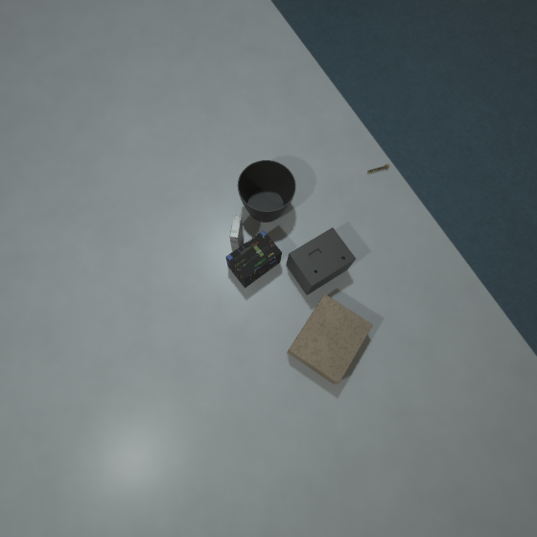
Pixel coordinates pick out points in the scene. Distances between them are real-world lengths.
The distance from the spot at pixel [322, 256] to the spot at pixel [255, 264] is 4 inches.
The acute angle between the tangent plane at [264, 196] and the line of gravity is 90°.
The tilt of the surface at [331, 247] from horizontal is 0°.
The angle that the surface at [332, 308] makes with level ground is 0°.
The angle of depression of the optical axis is 72°.
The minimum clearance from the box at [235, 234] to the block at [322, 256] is 3 inches.
